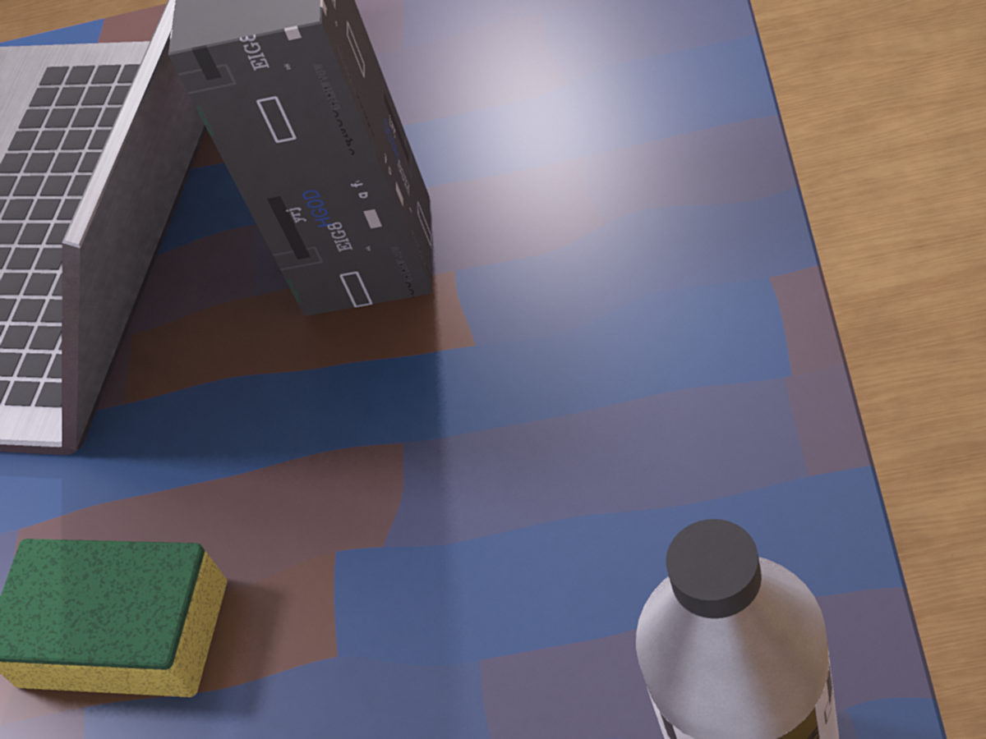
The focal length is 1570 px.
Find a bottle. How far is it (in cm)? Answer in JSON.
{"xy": [734, 644], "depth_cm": 52.3}
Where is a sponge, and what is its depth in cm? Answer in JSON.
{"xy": [108, 616], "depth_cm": 73.5}
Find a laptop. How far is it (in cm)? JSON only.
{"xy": [105, 229], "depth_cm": 72.9}
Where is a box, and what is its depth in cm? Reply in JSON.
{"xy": [311, 144], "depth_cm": 76.1}
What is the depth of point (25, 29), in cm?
250.7
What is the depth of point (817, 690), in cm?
54.9
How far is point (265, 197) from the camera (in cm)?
78.9
